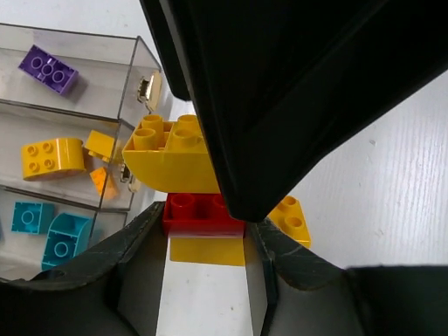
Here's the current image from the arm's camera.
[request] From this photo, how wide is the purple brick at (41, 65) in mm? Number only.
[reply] 30
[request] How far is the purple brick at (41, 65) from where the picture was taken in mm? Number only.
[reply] 364
